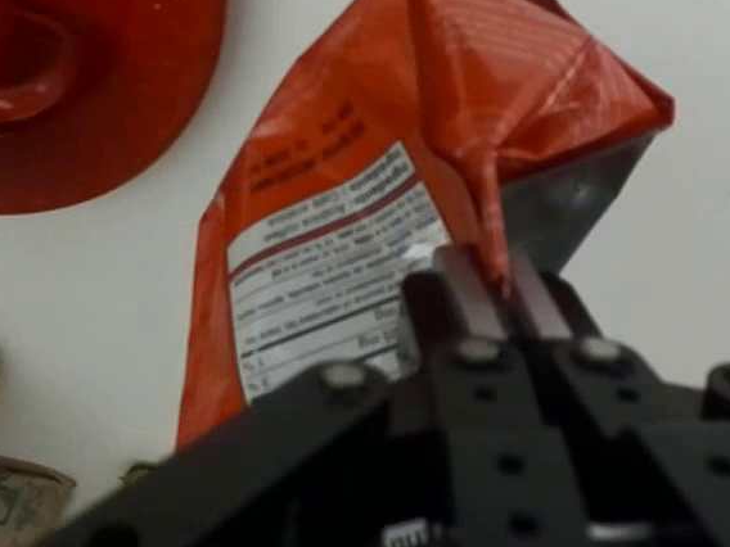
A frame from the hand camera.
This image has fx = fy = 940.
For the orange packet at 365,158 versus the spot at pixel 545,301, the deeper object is the orange packet at 365,158.
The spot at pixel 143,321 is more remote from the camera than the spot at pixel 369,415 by 36.1 cm.
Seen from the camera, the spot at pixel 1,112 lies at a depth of 30.6 cm.
